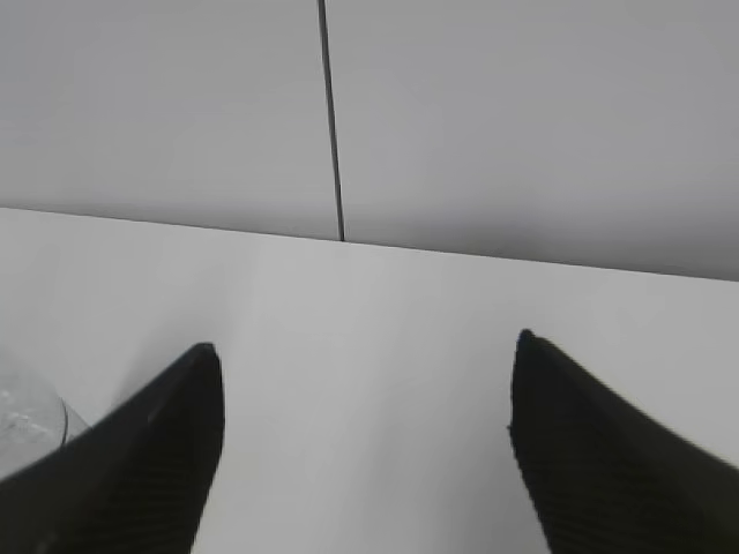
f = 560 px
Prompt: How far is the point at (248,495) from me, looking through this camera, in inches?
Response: Its depth is about 13.4 in.

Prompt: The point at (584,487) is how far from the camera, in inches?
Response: The depth is 3.5 in.

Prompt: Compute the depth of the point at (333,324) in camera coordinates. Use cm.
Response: Maybe 41.6 cm.

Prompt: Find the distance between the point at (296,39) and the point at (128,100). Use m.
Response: They're about 0.143 m apart.

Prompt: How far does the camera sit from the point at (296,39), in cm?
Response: It's 36.5 cm away.

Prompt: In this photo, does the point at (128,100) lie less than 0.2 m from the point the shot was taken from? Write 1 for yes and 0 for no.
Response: 0

